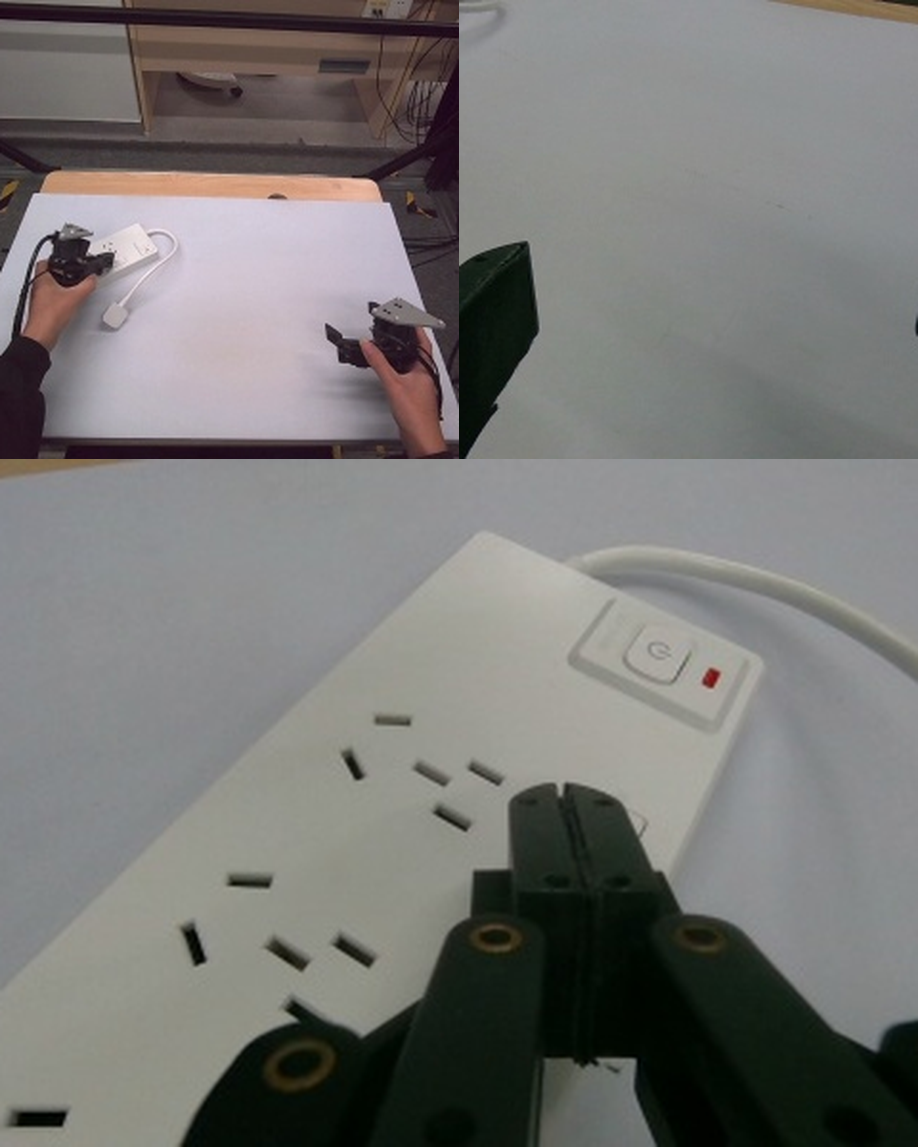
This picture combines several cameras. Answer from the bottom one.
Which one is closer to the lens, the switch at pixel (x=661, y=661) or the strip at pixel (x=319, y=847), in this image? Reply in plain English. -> Between the switch at pixel (x=661, y=661) and the strip at pixel (x=319, y=847), the one closer to the camera is the strip.
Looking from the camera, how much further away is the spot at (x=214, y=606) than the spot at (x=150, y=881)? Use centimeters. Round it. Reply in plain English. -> The extra depth of the spot at (x=214, y=606) over the spot at (x=150, y=881) is 7cm.
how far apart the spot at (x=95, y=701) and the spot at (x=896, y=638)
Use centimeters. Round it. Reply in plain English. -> A string stretched from the spot at (x=95, y=701) to the spot at (x=896, y=638) would measure 20cm.
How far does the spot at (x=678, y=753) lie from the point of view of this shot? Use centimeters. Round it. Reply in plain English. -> Along the camera's viewing axis, the spot at (x=678, y=753) is 13cm out.
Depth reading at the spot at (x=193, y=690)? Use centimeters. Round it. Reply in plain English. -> The distance from the camera to the spot at (x=193, y=690) is 17cm.
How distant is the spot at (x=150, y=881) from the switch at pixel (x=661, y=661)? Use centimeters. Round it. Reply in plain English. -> The real-world distance between the switch at pixel (x=661, y=661) and the spot at (x=150, y=881) is approximately 12cm.
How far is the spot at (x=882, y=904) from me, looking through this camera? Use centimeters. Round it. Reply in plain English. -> In camera coordinates, the spot at (x=882, y=904) has a depth of 14cm.
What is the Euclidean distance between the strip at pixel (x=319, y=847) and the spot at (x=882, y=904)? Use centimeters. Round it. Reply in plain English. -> A string stretched from the strip at pixel (x=319, y=847) to the spot at (x=882, y=904) would measure 13cm.
